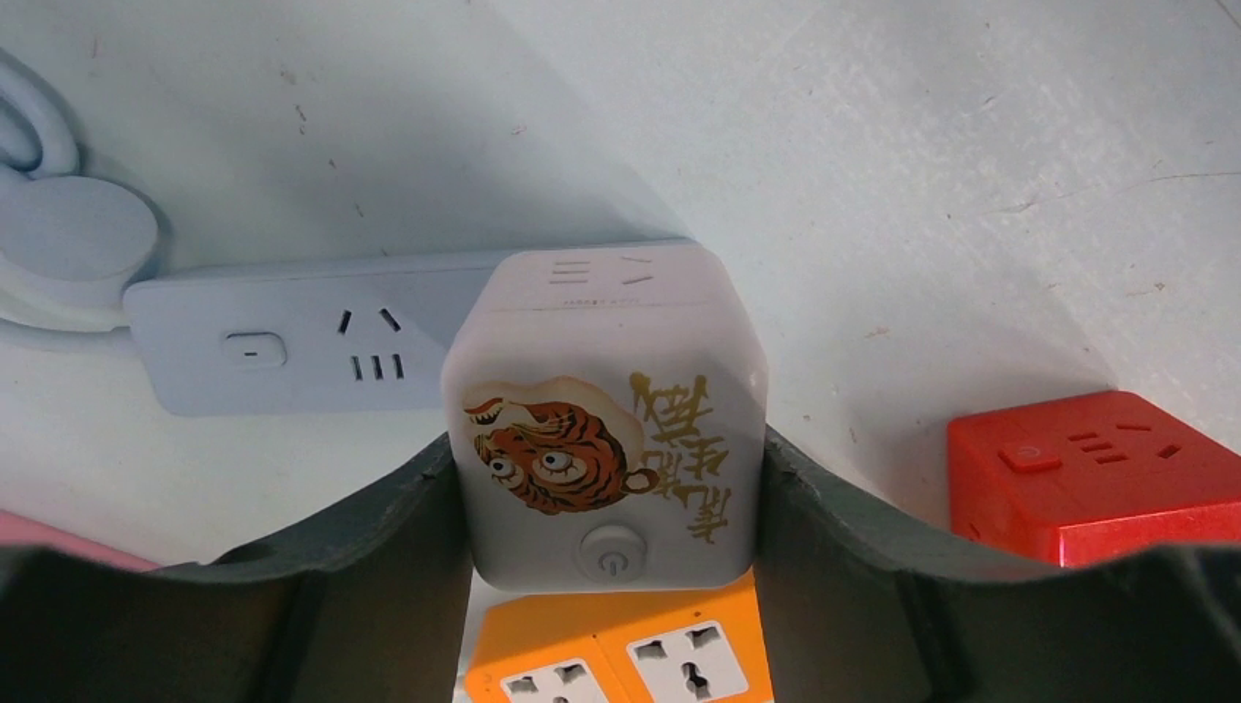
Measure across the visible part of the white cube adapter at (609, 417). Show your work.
Physical size: about 5.5 cm
Edge pixels: (448, 423), (763, 413)
Size in the image = sqrt((763 - 448)^2 + (423 - 413)^2) = 315 px
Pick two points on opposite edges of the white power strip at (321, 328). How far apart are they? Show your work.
Physical size: about 4.5 cm
Edge pixels: (317, 263), (327, 410)
Size in the image = sqrt((327 - 317)^2 + (410 - 263)^2) = 147 px
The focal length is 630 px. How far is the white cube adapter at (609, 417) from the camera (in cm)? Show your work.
Depth = focal length * physical size / size in the image = 630 * 5.5 / 315 = 11.0 cm
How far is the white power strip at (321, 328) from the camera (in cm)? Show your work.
Depth = focal length * physical size / size in the image = 630 * 4.5 / 147 = 19.3 cm
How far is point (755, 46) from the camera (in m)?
0.17
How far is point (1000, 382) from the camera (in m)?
0.21
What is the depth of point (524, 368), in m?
0.10
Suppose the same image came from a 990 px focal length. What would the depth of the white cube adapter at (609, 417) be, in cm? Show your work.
Depth = focal length * physical size / size in the image = 990 * 5.5 / 315 = 17.3 cm
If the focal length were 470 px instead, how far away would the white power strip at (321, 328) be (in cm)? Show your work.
Depth = focal length * physical size / size in the image = 470 * 4.5 / 147 = 14.4 cm
